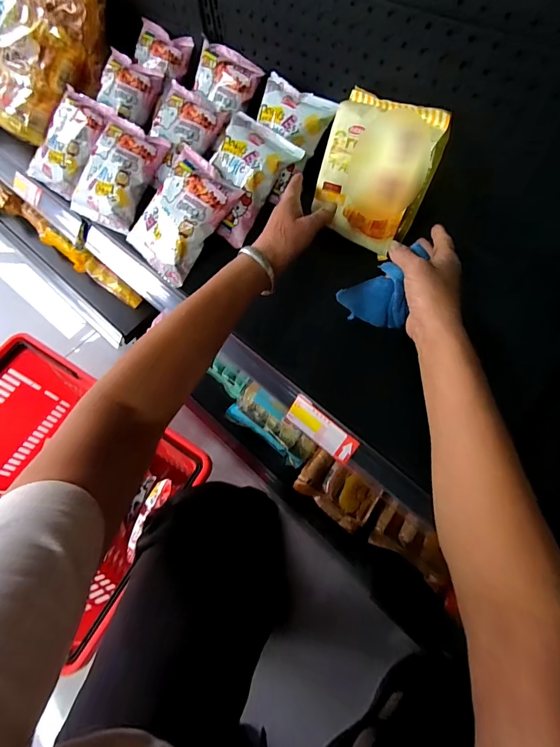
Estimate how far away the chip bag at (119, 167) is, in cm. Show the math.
Edge pixels: (140, 128), (95, 223)
Real span ≈ 17.4 cm
Span in the image = √((140 − 95)² + (223 − 128)²) = 105 px
Focal length ≈ 380 px
Depth = focal length × real span / span in the image = 380 × 17.4 / 105 = 63.0 cm
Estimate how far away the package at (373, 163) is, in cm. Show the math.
Edge pixels: (437, 108), (378, 258)
Real span ≈ 22.7 cm
Span in the image = √((437 − 378)² + (258 − 108)²) = 161 px
Depth = focal length × real span / span in the image = 380 × 22.7 / 161 = 53.6 cm
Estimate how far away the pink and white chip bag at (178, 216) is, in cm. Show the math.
Edge pixels: (214, 167), (149, 265)
Real span ≈ 17.5 cm
Span in the image = √((214 − 149)² + (265 − 167)²) = 118 px
Depth = focal length × real span / span in the image = 380 × 17.5 / 118 = 56.4 cm
